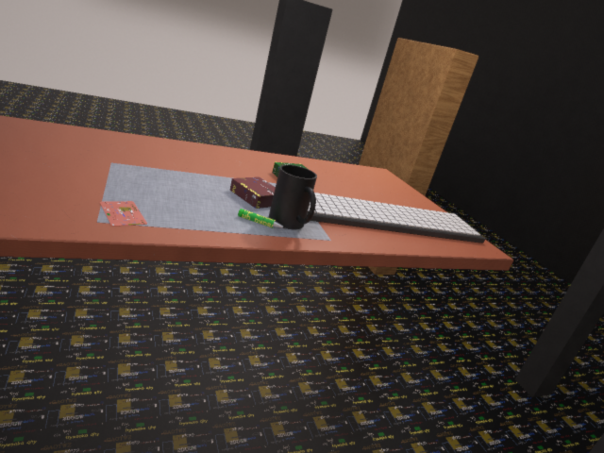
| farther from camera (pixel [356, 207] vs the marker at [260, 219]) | pixel [356, 207] |
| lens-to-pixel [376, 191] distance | 114.6 cm |
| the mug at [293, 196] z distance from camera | 76.7 cm |
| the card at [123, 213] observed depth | 69.2 cm |
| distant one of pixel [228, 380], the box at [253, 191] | pixel [228, 380] |
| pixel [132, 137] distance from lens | 105.8 cm |
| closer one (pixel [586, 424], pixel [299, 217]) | pixel [299, 217] |
